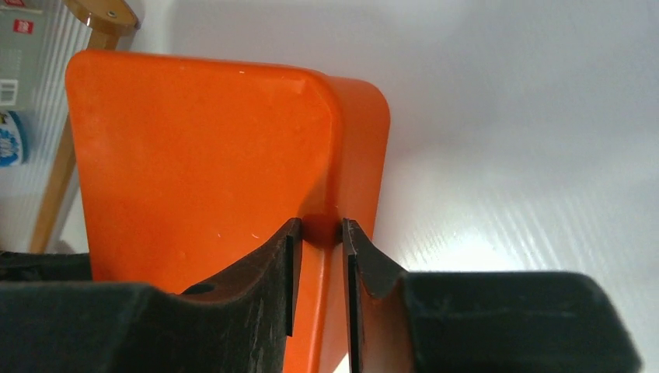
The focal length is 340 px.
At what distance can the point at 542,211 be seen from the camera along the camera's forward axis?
157mm

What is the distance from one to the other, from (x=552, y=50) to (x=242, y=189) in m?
0.150

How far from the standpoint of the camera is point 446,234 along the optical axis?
0.596 ft

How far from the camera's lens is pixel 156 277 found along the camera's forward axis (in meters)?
0.203

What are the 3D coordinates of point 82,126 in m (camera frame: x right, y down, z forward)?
(-0.145, -0.034, 0.191)

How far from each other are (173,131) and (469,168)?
5.85 inches

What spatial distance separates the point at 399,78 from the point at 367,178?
5.5 centimetres

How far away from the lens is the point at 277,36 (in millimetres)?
204

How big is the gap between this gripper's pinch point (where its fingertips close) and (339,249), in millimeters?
14

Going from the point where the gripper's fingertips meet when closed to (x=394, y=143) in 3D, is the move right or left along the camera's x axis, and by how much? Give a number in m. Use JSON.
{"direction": "right", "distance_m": 0.038}

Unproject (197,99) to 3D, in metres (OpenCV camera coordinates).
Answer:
(-0.064, -0.039, 0.156)

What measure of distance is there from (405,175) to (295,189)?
6.9cm

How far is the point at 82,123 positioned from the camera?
190mm

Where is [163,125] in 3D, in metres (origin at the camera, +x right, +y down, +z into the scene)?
(-0.086, -0.030, 0.168)

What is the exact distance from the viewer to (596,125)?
0.461 ft

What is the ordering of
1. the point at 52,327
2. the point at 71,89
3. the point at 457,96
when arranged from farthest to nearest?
the point at 71,89, the point at 457,96, the point at 52,327

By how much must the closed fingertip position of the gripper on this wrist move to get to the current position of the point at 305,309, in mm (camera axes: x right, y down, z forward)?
(-9, 39, 7)

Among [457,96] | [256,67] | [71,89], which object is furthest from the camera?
[71,89]

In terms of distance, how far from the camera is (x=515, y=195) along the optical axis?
16.1cm

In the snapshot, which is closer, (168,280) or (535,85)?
(535,85)

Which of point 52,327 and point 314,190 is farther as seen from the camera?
point 314,190

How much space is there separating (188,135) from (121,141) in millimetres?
49

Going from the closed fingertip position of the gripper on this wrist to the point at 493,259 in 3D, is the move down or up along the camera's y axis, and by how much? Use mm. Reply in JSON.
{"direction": "down", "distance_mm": 20}

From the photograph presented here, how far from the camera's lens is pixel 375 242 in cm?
20.3

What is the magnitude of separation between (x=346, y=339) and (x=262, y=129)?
0.419 ft

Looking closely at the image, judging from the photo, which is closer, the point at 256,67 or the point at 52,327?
the point at 52,327

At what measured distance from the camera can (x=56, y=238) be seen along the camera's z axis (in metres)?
0.415
